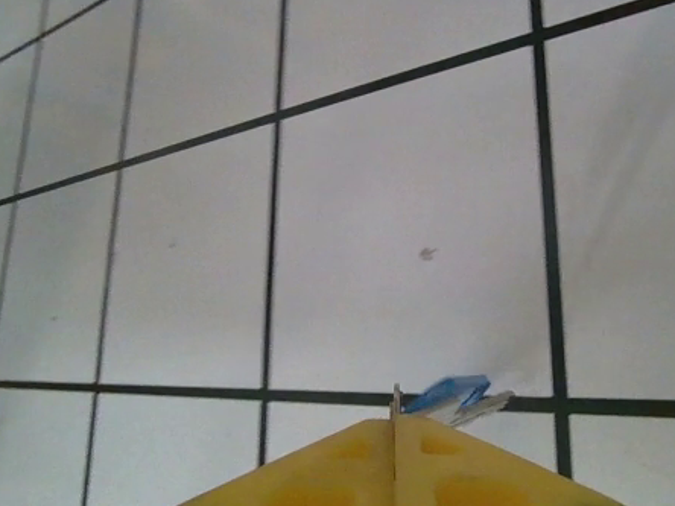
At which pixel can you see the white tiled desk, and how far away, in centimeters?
(397, 163), 18.6 centimeters

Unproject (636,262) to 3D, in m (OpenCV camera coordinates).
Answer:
(0.071, 0.002, 0.138)

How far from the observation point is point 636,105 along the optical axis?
0.143 metres

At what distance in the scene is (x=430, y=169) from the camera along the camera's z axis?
178 mm

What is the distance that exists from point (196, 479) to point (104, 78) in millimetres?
203

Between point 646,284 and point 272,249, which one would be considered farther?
point 272,249

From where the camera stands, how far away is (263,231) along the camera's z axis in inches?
8.58

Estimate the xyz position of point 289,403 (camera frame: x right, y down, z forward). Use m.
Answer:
(-0.015, 0.048, 0.197)

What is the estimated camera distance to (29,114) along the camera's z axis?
0.354 meters

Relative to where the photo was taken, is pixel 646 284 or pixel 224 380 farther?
pixel 224 380

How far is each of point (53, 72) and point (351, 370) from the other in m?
0.267

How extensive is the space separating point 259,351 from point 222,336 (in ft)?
0.065

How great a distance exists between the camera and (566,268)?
5.83 inches

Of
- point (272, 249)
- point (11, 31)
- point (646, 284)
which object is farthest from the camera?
point (11, 31)

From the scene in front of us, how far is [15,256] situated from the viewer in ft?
1.091

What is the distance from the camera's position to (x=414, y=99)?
0.612 feet

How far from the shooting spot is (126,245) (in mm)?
270
